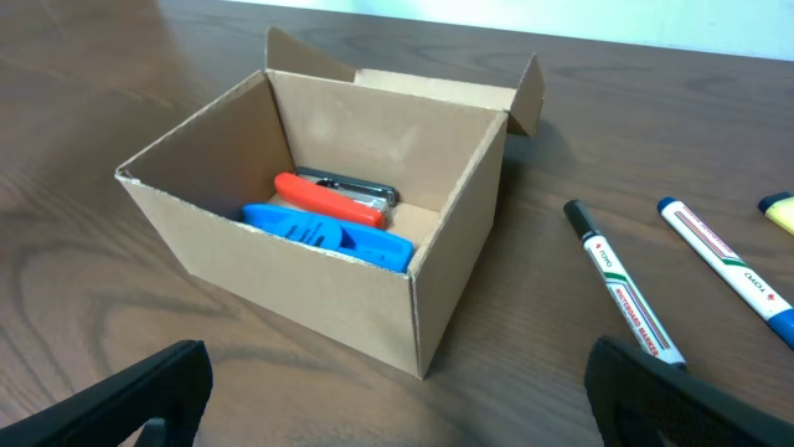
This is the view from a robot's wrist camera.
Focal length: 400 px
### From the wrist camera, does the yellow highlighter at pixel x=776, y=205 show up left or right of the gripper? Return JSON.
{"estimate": "right"}

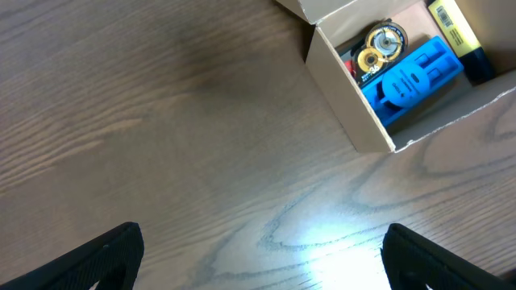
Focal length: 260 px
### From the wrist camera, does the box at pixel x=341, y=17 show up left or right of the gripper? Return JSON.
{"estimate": "right"}

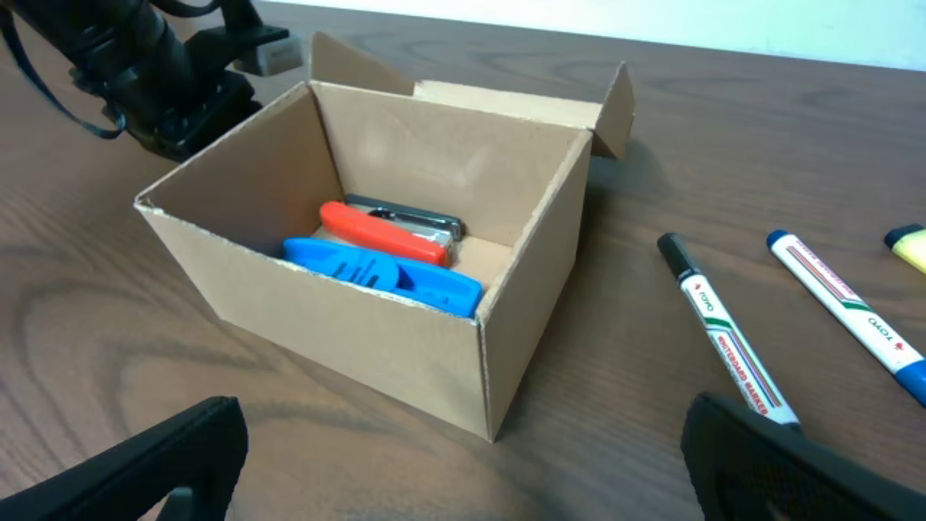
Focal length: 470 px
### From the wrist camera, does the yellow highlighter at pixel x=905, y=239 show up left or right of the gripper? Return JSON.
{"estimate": "right"}

